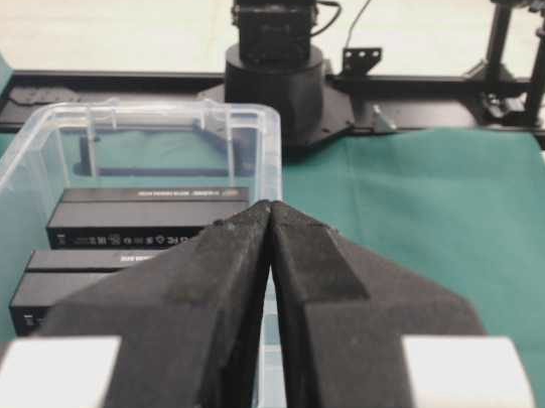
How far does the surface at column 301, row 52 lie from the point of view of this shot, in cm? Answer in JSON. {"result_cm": 72}
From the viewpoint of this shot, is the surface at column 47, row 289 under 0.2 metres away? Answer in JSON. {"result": false}
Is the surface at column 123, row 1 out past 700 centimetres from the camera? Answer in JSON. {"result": false}
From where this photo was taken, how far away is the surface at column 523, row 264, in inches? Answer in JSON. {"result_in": 23}
